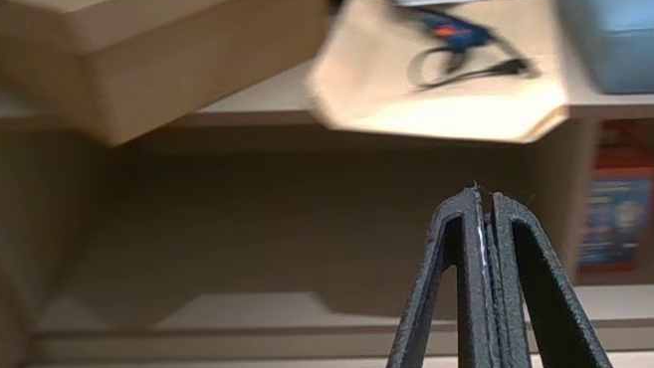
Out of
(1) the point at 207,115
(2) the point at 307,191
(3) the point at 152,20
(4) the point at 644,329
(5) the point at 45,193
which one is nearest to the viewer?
(3) the point at 152,20

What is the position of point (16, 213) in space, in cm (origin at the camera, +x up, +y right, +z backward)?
(-4.5, -43.6, -98.7)

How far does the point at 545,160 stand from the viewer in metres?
0.967

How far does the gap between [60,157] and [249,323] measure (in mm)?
417

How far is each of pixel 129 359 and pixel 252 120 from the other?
0.475 m

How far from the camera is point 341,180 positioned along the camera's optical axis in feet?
4.051

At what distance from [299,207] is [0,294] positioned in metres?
0.478

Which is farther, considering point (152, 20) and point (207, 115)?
point (207, 115)

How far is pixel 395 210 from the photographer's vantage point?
114.5 centimetres

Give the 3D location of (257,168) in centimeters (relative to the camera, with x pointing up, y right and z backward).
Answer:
(2.9, -12.9, -129.9)

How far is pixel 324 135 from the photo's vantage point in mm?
1312

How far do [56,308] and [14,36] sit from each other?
0.466 meters

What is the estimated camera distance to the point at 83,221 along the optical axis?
115.5cm

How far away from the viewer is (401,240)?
1078 millimetres

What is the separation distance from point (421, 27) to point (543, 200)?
326 millimetres

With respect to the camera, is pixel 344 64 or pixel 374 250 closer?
pixel 344 64

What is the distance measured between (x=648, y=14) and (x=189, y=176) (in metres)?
0.885

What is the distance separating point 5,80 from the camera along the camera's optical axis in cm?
83.6

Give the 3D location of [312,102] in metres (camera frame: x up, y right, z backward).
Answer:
(0.090, -0.013, -0.742)

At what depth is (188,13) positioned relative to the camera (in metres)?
0.718

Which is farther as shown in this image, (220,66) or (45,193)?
(45,193)

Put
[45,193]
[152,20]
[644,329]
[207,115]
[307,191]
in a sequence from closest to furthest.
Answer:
1. [152,20]
2. [207,115]
3. [644,329]
4. [45,193]
5. [307,191]

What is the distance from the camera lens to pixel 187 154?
1364 mm
